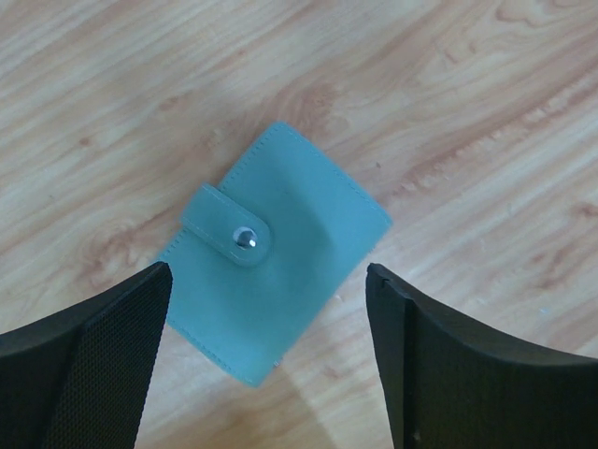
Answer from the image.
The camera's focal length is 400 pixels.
Operator: What distance separates the spot at pixel (25, 301) from the camera?
Robot: 0.190 m
Operator: What's the camera depth reading for the spot at pixel (477, 86)?
Robot: 0.206 m
Operator: How far into the scene is the spot at pixel (384, 166), counting from the camera?
Robot: 0.204 m
Operator: Please give distance of the spot at pixel (117, 144) from the spot at pixel (25, 301).
Robot: 0.089 m
Operator: So how far is the spot at pixel (477, 86) from the spot at pixel (353, 55)?
Robot: 0.066 m
Operator: Can you tell how far the spot at pixel (117, 144) is from the camera?
Robot: 0.190 m
